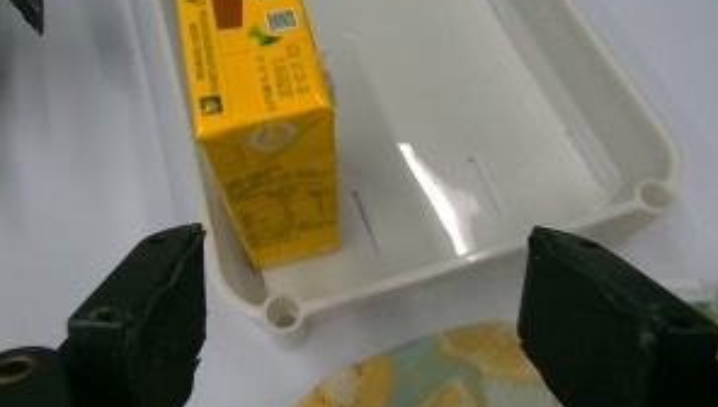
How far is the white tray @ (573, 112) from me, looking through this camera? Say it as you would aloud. thirty centimetres
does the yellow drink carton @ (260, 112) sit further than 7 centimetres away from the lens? yes
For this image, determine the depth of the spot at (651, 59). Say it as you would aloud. thirty-two centimetres
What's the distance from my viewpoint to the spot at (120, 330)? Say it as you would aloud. six centimetres
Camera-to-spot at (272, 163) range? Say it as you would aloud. seventeen centimetres
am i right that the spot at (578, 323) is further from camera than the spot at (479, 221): no
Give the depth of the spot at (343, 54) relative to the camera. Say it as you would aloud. thirty-one centimetres
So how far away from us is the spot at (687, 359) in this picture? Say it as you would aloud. seven centimetres
